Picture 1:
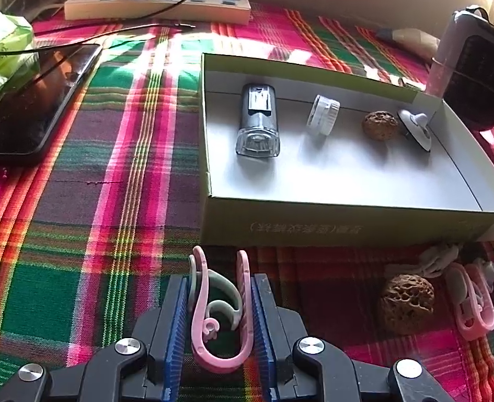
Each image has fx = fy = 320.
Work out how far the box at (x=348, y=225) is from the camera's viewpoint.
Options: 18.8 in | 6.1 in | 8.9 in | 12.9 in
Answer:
6.1 in
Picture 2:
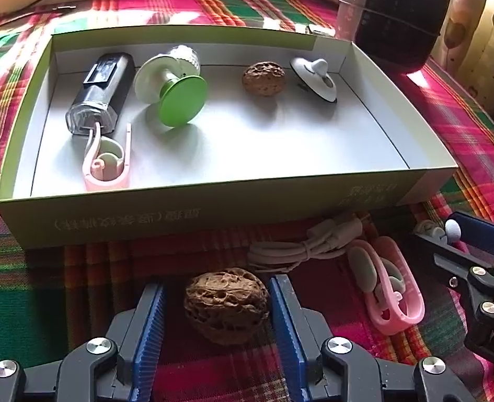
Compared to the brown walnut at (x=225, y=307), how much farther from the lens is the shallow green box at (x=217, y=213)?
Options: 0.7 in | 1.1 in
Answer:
1.1 in
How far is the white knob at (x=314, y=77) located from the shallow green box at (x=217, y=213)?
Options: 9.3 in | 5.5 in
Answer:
5.5 in
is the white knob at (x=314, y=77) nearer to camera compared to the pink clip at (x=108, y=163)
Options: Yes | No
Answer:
No
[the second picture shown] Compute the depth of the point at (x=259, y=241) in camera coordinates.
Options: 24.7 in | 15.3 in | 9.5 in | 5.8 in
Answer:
5.8 in
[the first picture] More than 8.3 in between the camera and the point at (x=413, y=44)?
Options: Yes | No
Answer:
Yes
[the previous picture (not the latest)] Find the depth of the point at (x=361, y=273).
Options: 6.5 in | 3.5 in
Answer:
6.5 in
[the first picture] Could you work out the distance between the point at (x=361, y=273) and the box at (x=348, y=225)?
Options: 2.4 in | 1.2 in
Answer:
1.2 in
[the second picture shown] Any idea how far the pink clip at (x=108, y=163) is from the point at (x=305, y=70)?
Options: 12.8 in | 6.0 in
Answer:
6.0 in
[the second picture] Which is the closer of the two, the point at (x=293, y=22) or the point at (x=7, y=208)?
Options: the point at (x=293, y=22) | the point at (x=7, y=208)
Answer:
the point at (x=7, y=208)
